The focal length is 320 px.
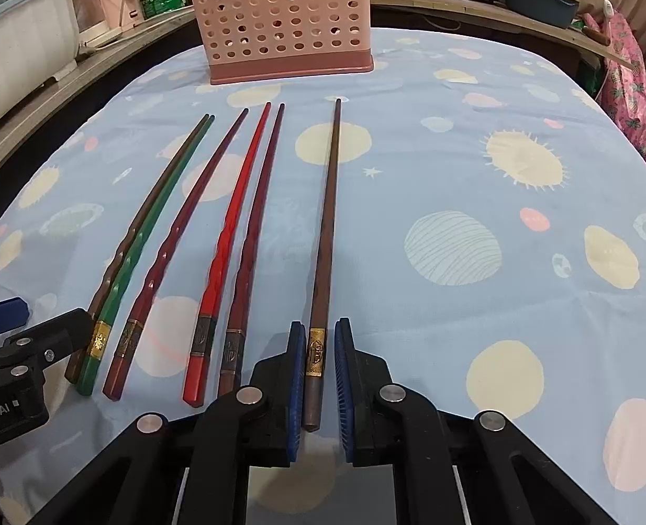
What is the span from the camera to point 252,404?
0.239 feet

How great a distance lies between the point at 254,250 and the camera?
0.159m

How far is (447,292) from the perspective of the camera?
5.35 inches

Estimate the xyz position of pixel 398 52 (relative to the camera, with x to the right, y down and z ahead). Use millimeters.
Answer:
(94, -260, 334)

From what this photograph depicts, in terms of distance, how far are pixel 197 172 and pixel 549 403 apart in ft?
0.792

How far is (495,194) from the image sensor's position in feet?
0.555

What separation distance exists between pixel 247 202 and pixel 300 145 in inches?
2.44

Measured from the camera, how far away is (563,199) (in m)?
0.163

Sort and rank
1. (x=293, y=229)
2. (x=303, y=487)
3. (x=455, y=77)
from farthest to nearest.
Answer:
(x=455, y=77)
(x=293, y=229)
(x=303, y=487)

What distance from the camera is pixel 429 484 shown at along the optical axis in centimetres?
4.8

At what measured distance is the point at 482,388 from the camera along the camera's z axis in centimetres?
10.9

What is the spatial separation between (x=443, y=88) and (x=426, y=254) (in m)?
0.201

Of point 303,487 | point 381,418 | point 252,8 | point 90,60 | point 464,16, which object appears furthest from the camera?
point 464,16

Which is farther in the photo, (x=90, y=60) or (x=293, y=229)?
(x=90, y=60)

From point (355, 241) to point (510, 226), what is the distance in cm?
8.6

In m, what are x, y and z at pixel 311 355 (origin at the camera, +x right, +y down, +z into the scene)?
(-0.004, 0.036, 0.123)

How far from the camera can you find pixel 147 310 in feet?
0.469

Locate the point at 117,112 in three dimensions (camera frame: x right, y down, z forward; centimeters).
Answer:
(-25.9, -18.7, 31.7)

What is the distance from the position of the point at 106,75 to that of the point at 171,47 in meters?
0.201

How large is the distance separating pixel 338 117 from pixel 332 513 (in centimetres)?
24.2

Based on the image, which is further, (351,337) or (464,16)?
(464,16)

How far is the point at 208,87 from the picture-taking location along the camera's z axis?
0.308 m
